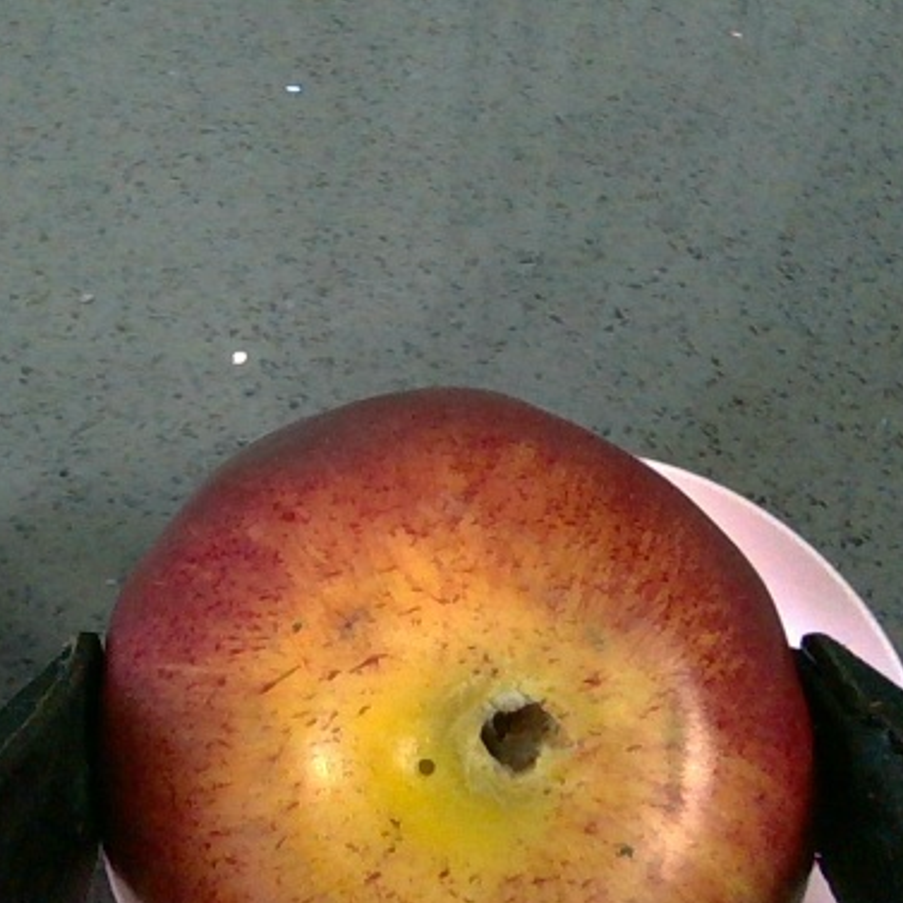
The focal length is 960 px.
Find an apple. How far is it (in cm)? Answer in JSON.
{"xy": [458, 731], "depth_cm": 7.8}
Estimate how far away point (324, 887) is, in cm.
7.6
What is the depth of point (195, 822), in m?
0.080
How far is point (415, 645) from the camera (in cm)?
7.9
